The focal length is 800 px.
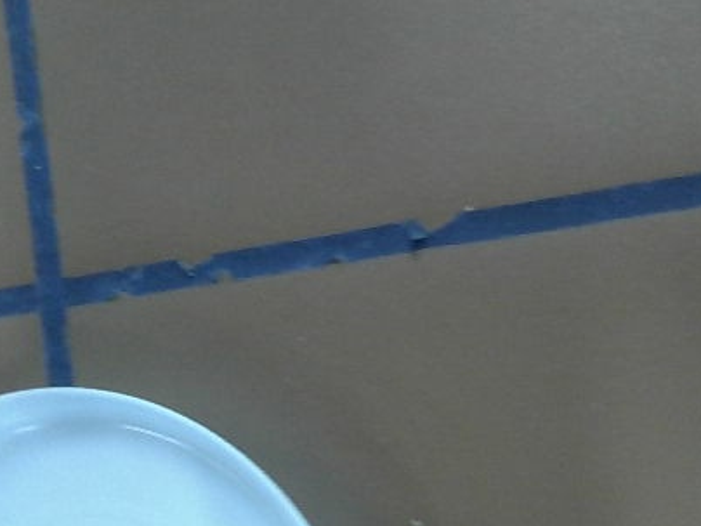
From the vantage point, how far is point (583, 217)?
0.24 meters

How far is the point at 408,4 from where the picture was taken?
258mm

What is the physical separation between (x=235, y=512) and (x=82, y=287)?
92 millimetres

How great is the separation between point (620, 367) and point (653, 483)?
0.03m

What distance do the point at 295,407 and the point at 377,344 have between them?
1.28 inches

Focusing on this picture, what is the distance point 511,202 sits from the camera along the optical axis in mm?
245

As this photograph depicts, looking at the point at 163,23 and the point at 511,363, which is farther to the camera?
the point at 163,23

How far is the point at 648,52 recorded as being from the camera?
24.2 cm

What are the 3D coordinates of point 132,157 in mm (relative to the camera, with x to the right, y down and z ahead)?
(-74, -36, 272)

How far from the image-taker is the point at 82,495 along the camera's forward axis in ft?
0.85

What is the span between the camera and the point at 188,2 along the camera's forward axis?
27.4 cm

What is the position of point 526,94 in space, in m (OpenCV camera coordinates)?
(0.054, -0.052, 0.248)

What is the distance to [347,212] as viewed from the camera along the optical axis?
255mm

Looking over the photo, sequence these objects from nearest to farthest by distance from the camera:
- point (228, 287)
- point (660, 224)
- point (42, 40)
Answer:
point (660, 224)
point (228, 287)
point (42, 40)

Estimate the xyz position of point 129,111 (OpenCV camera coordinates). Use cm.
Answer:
(-7.5, -5.1, 27.4)

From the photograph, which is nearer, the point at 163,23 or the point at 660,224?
the point at 660,224

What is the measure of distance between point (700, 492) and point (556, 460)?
4.0cm

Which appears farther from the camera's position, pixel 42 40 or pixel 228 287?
pixel 42 40

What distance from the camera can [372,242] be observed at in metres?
0.25

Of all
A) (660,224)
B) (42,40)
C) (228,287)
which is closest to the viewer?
(660,224)

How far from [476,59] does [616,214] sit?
6.4 centimetres

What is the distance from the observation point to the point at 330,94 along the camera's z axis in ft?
0.85

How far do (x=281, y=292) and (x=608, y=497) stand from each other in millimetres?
116
